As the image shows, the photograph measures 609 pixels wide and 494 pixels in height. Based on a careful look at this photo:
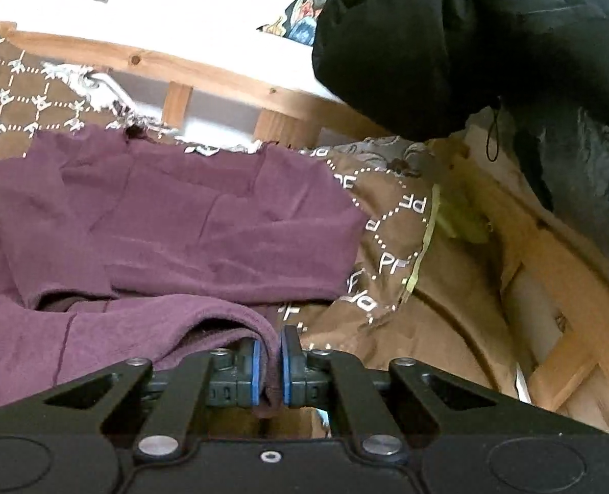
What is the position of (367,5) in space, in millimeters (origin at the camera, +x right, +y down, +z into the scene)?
(80, -282, 378)

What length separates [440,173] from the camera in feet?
1.816

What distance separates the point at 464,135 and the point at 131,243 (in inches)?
25.31

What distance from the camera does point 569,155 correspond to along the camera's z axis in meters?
0.272

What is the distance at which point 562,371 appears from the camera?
11.48 inches

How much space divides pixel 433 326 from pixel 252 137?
0.511 m

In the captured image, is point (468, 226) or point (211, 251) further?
point (468, 226)

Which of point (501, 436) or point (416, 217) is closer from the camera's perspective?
point (501, 436)

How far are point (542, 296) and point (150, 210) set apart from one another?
0.488 meters

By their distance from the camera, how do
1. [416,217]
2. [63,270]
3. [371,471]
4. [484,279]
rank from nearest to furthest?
[371,471] → [63,270] → [484,279] → [416,217]

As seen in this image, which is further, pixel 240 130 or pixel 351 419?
pixel 240 130

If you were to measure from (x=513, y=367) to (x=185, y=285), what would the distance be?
328 mm

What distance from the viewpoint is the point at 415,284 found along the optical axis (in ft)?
1.286

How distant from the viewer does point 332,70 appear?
45.2 centimetres

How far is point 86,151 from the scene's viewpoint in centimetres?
47.2

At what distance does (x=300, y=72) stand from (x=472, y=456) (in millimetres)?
760

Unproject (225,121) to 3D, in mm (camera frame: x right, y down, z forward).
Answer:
(-155, -251, 722)

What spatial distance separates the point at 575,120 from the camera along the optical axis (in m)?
0.262

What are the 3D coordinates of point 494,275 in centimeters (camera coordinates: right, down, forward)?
(23.3, 3.5, 42.3)

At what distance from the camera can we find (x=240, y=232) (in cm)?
42.2

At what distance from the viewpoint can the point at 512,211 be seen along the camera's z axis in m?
0.456

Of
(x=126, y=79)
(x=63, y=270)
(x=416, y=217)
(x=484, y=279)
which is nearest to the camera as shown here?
(x=63, y=270)

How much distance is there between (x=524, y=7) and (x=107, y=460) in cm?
37.9
